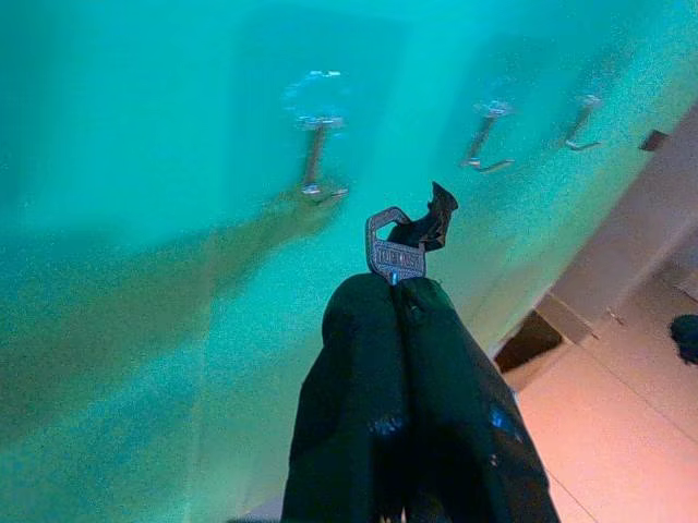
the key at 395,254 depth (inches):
4
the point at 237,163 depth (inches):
4
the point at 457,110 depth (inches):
6
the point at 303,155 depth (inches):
5
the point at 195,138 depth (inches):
4
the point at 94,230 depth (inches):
4
